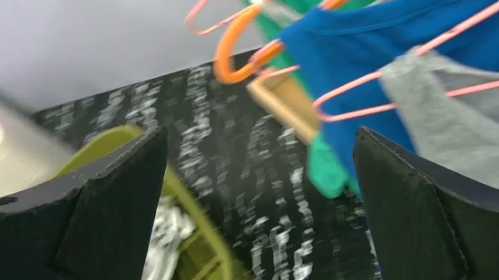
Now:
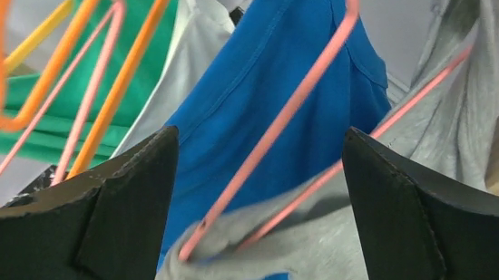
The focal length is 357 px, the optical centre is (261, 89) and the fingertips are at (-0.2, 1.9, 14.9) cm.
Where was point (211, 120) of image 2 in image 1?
[449, 7]
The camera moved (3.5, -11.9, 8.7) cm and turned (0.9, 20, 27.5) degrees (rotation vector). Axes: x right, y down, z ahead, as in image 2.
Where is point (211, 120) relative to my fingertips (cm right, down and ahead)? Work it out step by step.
Same point in image 1: (449, 7)
Lens distortion: small
With the camera's turn undone = (449, 7) rotated by (-0.9, -20, -27.5) degrees = (263, -23)
Shift in y = -23 - 120 = -143 px
Pixels from centre = -23 - 89 = -112 px
Depth = (focal length * move down - pixels from centre * move ahead) / shift = (357 * (-11.9) - (-112) * 8.7) / (-143) = (-4248.3 - (-974.4)) / (-143) = -3273.9 / (-143) = 22.9 cm
Right of the camera = (x - centre x) * depth / focal length = (211 - 261) * 22.9 / 357 = -3.2 cm
Down from the camera = (y - centre y) * depth / focal length = (120 - 89) * 22.9 / 357 = 2.0 cm
From the fingertips = (right, down, depth) - fingertips = (-3.2, 2.0, 22.9) - (-0.2, 1.9, 14.9) = (-3.0, 0.1, 8.0) cm
Between the fingers? no
